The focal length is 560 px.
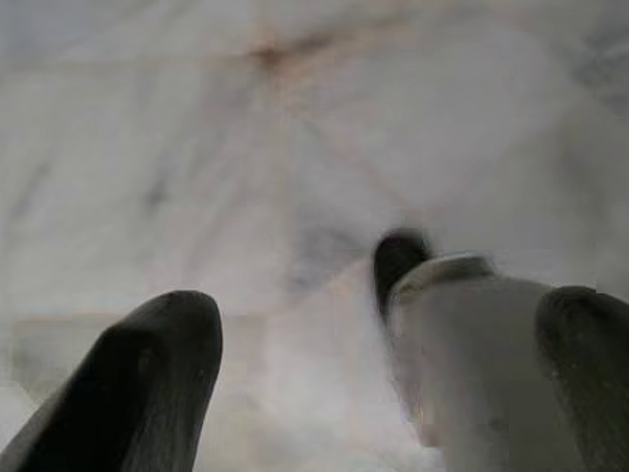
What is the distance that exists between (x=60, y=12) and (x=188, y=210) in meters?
0.33

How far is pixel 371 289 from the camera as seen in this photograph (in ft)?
2.15

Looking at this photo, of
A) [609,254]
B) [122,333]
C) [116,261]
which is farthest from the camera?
[116,261]

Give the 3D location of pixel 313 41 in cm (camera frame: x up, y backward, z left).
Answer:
(23.1, -67.2, 0.1)

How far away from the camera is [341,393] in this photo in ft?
2.15

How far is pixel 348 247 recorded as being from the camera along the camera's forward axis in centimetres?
65.9

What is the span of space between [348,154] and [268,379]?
290mm

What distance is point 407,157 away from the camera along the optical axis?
2.138ft

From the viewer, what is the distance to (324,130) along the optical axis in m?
0.67

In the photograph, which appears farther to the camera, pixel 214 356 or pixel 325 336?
pixel 325 336

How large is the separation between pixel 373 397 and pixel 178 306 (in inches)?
23.47

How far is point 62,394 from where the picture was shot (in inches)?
2.57

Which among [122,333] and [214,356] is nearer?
[122,333]

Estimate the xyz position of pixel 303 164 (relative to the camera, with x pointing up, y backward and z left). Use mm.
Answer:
(85, -670, 13)

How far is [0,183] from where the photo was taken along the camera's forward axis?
0.75 m

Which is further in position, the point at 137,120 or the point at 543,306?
the point at 137,120

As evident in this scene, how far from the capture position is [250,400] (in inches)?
26.56

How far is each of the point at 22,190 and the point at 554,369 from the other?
77.8 cm

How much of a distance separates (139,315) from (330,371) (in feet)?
1.96

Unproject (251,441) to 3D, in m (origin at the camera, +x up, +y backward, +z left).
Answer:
(-0.256, -0.674, 0.078)

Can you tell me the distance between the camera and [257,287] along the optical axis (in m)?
0.68

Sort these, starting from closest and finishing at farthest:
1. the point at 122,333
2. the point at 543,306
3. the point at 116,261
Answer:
the point at 122,333 < the point at 543,306 < the point at 116,261

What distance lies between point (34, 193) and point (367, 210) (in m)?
0.44
